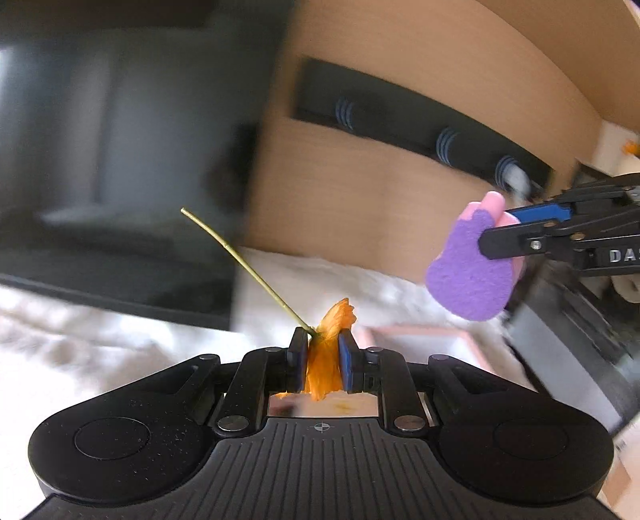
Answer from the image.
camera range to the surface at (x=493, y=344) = 52.0 cm
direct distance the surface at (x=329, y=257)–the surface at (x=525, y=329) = 42.2 cm
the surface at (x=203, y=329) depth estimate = 37.8 cm
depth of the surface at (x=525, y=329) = 49.0 cm
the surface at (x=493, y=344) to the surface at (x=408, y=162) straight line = 39.5 cm
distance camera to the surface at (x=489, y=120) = 40.2 cm
